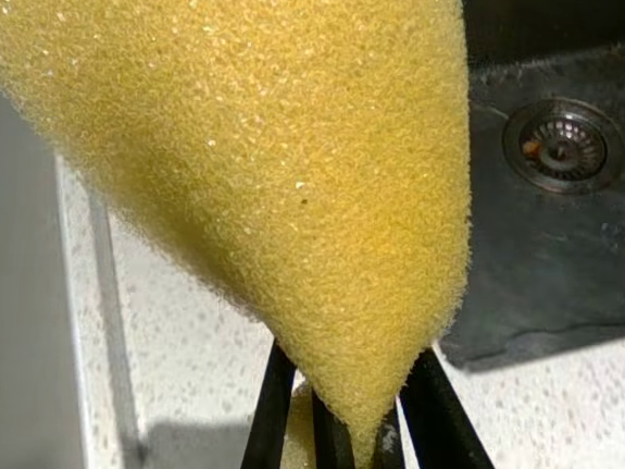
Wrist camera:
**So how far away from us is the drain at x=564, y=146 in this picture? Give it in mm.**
702 mm

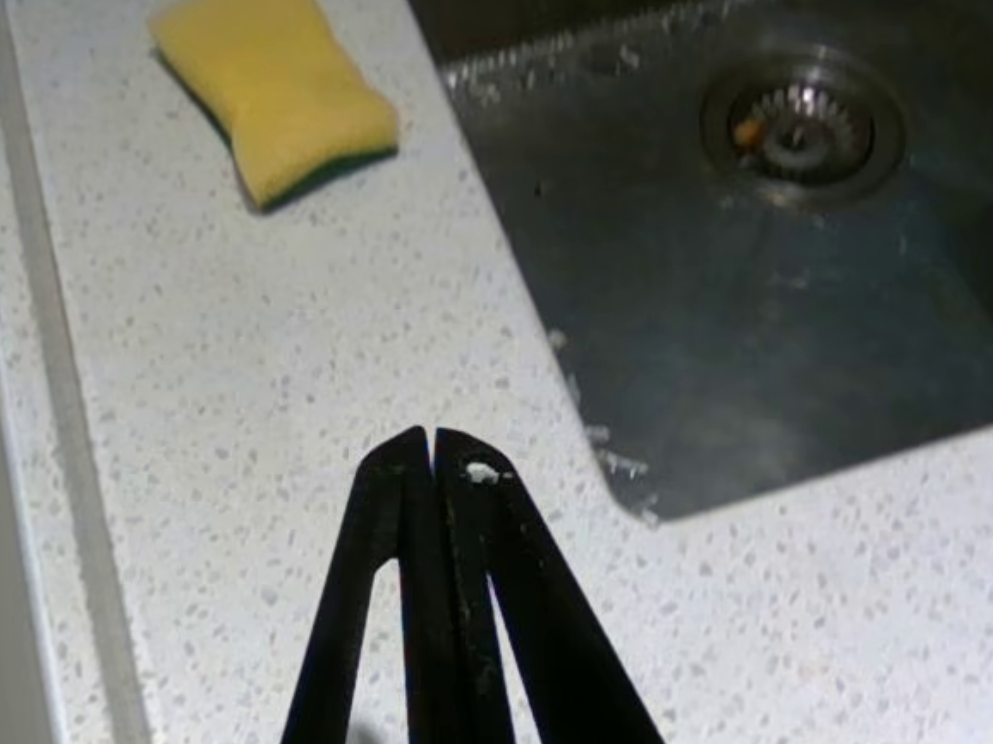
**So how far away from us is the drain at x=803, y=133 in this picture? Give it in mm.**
673 mm

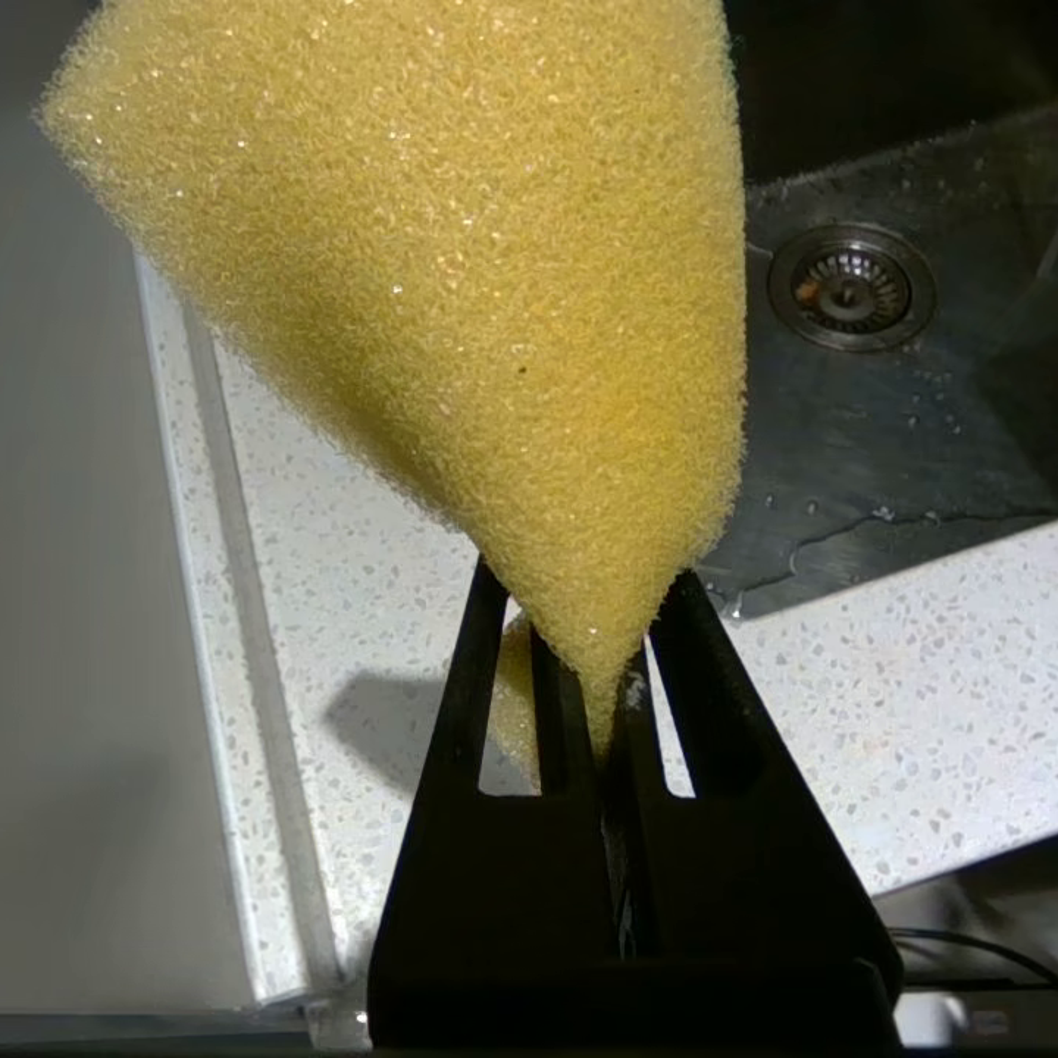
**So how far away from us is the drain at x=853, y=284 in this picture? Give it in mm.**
699 mm

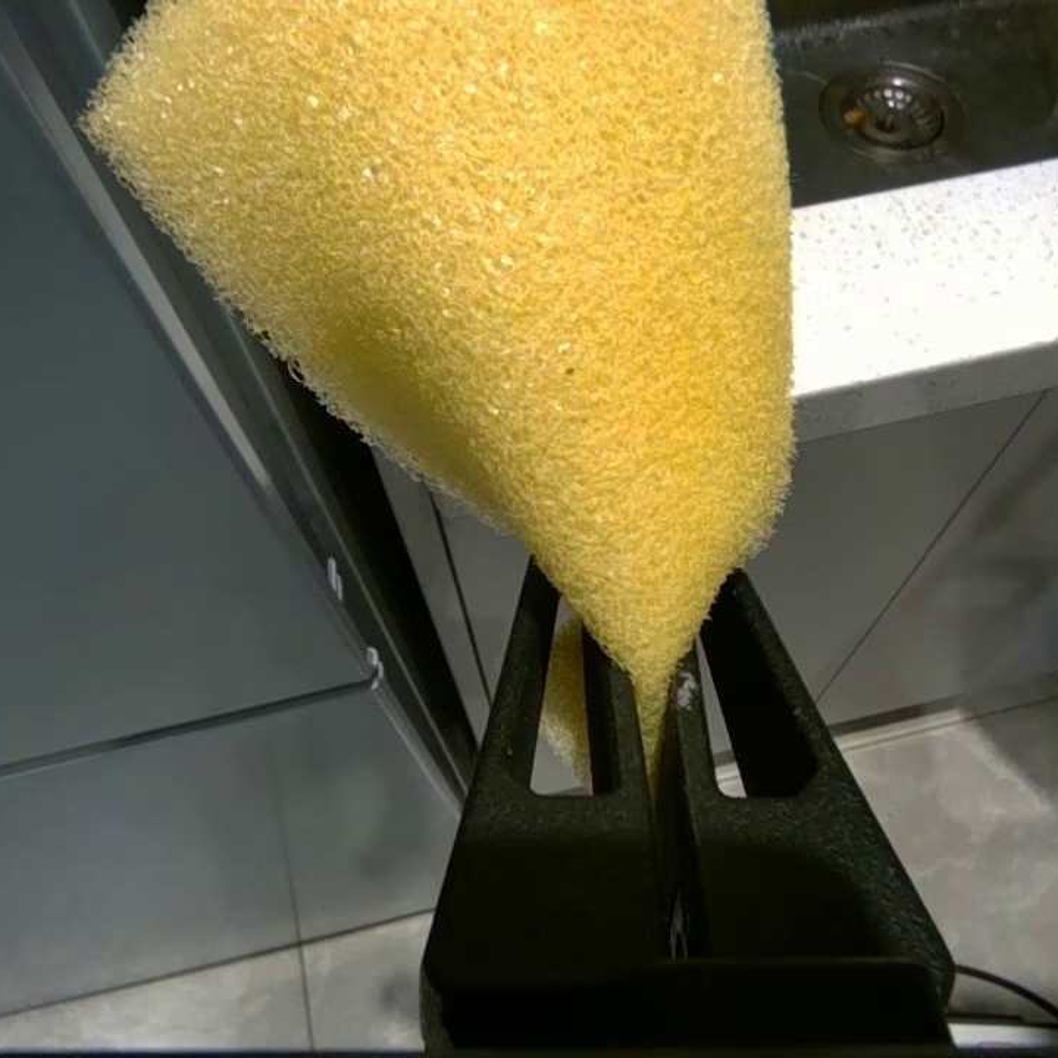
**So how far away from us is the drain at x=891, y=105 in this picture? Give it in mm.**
789 mm

